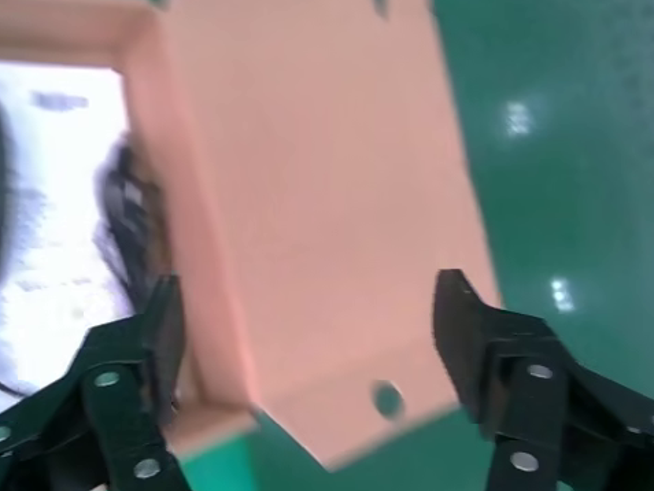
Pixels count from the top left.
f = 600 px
<question>Along the viewing direction, how far away is the spot at <22, 70> in mm?</question>
<answer>309 millimeters</answer>
<question>What's the depth to the spot at <261, 402> in mm?</question>
<answer>293 millimeters</answer>
<question>Given 400 millimeters, is the spot at <291, 225> nearer the camera than that?</question>
<answer>yep</answer>
<question>The spot at <14, 211> and the spot at <401, 128>: which of them is farther from the lens?</question>
<answer>the spot at <401, 128></answer>
<question>Which of the spot at <213, 414> and the spot at <517, 370> is at the front, depth-wise?</question>
<answer>the spot at <517, 370></answer>
<question>Estimate the distance that separates the spot at <213, 414> and the spot at <14, 211>. (in mm)</question>
<answer>145 millimeters</answer>
